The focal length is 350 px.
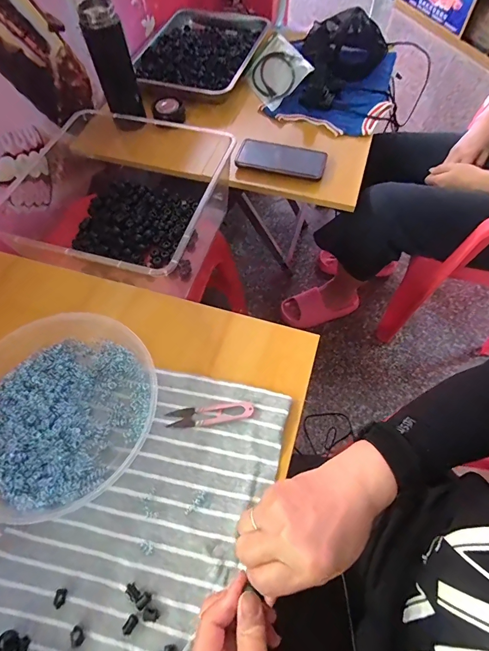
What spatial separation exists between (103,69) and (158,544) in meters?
0.795

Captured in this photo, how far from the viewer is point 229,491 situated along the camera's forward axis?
37.3 centimetres

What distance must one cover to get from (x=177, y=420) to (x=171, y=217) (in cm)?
40.7

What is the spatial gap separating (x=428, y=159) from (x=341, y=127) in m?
0.222

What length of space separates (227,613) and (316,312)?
854 mm

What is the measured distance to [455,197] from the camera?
26.10 inches

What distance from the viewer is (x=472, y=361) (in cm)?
101.7

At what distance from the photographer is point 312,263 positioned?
3.941 ft

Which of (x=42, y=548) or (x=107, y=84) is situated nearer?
(x=42, y=548)

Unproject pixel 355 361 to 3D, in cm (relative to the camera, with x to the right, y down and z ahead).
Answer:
(32.8, 10.6, 102.5)

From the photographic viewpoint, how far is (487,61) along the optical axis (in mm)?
1769

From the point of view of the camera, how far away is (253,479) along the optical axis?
1.237 ft

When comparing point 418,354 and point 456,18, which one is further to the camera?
point 456,18

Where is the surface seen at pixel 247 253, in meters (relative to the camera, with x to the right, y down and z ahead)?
(0.011, -0.262, 1.259)

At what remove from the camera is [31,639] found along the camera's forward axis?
31.7 cm

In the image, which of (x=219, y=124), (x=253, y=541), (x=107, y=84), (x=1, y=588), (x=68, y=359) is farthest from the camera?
(x=219, y=124)

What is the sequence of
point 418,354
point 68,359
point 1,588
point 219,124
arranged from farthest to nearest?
point 418,354, point 219,124, point 68,359, point 1,588

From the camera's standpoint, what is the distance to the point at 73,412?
1.325 feet

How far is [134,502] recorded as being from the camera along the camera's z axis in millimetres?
368

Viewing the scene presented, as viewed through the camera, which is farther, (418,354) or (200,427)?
(418,354)

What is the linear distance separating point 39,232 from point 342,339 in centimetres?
84.2

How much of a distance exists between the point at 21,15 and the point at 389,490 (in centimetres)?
85.7

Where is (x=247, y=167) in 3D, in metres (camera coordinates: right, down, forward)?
(0.006, -0.305, 0.666)
